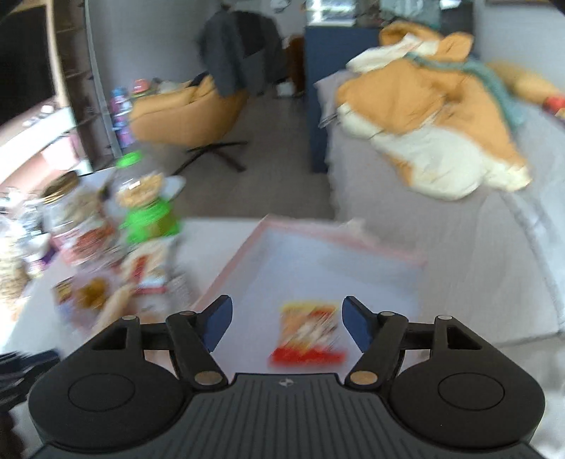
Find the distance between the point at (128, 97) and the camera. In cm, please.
238.7 cm
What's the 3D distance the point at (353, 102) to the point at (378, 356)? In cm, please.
88.7 cm
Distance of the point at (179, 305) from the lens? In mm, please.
300 mm
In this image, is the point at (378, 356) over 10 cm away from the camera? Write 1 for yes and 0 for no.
0
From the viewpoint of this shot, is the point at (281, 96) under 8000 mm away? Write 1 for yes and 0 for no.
1
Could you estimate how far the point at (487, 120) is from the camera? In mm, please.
509 mm
